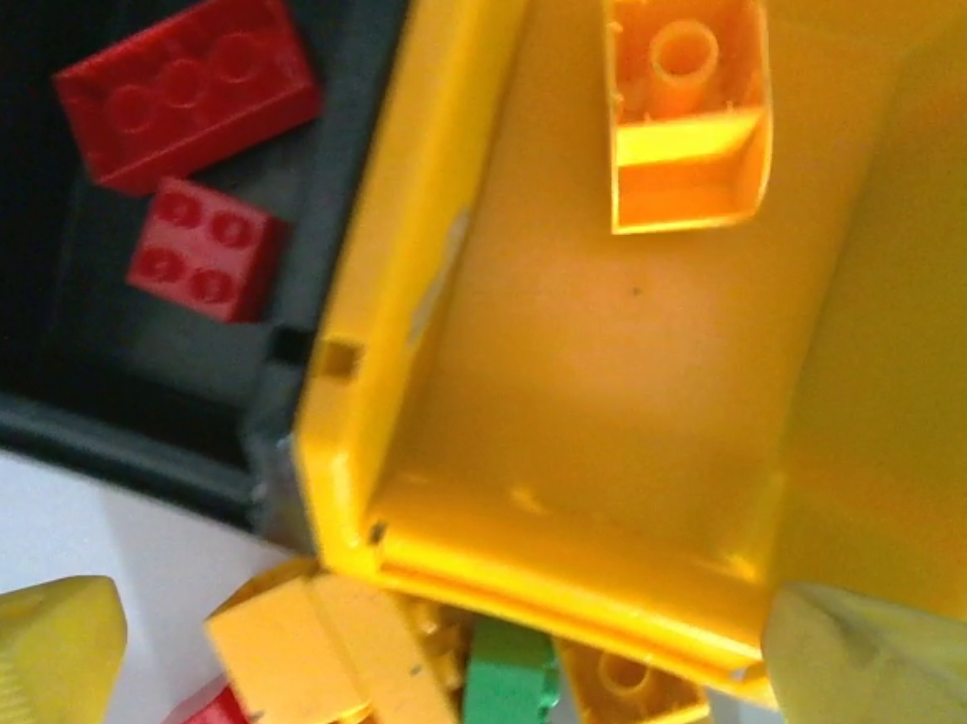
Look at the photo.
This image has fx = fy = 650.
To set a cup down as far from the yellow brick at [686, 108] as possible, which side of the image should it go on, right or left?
left
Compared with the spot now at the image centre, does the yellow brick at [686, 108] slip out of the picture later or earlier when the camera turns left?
earlier
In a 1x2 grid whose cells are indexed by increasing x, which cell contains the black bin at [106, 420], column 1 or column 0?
column 0
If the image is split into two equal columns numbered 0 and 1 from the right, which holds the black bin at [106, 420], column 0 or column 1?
column 1
